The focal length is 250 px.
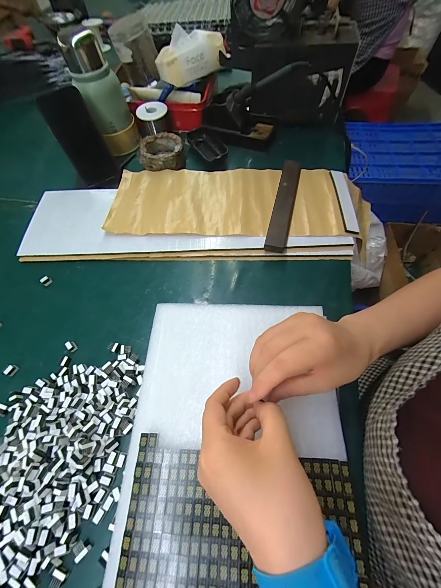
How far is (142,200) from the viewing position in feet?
1.46

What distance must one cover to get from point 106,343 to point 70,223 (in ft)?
0.78

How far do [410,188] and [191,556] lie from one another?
3.946ft

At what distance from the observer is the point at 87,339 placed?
0.34 metres

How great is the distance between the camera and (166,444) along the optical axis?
242mm

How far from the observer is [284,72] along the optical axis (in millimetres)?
423

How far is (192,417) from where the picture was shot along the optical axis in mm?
255

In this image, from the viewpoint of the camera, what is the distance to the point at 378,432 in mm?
194

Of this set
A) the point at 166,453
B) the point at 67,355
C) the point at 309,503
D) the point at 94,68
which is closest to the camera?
the point at 309,503

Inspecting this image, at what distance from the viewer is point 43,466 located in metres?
0.26

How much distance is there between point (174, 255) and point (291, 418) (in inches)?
11.16

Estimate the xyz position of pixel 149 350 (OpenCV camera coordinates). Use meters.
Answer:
(-0.084, 0.067, 0.291)

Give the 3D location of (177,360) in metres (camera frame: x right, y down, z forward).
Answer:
(-0.049, 0.076, 0.281)

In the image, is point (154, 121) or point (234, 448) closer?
point (234, 448)

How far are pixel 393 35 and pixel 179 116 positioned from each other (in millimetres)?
1054

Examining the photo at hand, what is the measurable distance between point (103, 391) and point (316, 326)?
262 millimetres

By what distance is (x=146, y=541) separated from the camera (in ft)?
0.68

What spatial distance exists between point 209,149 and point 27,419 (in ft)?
1.82

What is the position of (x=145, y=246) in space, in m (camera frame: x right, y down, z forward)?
(-0.122, -0.078, 0.402)

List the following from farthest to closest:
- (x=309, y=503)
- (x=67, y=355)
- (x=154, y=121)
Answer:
(x=154, y=121) > (x=67, y=355) > (x=309, y=503)

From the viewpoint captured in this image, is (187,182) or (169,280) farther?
(187,182)

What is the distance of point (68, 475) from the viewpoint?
0.845 feet

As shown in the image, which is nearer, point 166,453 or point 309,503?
point 309,503
